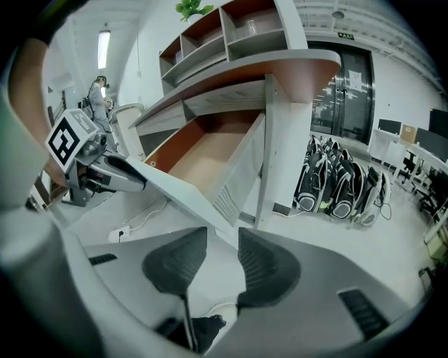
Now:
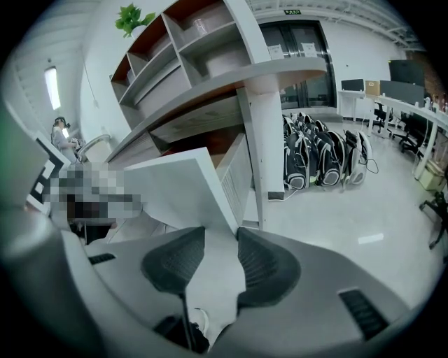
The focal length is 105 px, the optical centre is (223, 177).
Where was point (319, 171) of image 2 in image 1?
[332, 199]
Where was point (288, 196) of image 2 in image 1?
[294, 215]
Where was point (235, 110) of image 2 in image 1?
[261, 93]
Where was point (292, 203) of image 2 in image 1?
[295, 223]
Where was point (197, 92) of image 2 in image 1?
[231, 66]
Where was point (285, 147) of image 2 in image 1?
[305, 164]
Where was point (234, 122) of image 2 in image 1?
[259, 106]
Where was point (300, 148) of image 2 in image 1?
[320, 169]
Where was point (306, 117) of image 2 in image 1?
[335, 143]
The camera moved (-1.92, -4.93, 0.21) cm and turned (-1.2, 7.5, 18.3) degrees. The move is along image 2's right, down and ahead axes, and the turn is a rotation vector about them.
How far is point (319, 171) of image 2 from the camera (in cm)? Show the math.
In image 1: (332, 199)
Lens distortion: too large to triangulate
Estimated depth ≈ 62.9 cm
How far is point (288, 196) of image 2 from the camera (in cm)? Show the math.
In image 1: (294, 215)
Lens distortion: too large to triangulate
Estimated depth ≈ 73.7 cm
